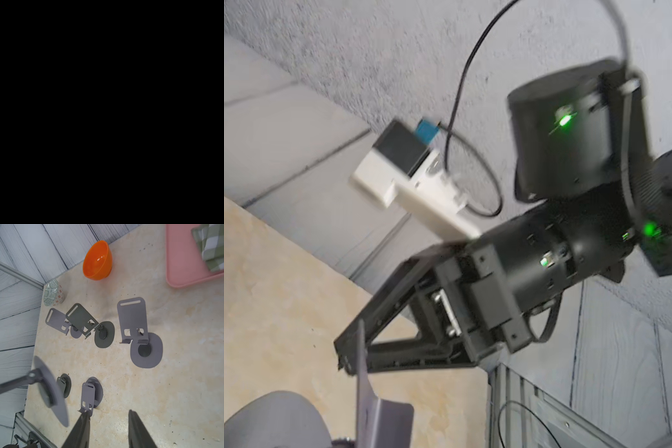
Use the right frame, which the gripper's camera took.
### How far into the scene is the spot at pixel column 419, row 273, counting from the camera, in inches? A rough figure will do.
10 inches

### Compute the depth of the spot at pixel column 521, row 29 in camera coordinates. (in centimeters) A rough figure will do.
58 centimeters

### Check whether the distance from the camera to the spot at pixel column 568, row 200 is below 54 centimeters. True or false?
true

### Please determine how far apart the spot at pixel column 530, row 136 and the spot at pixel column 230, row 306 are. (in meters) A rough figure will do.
0.42 meters

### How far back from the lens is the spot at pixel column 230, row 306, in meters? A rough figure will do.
0.50 meters

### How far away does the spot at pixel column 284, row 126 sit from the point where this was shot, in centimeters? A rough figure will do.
64 centimeters

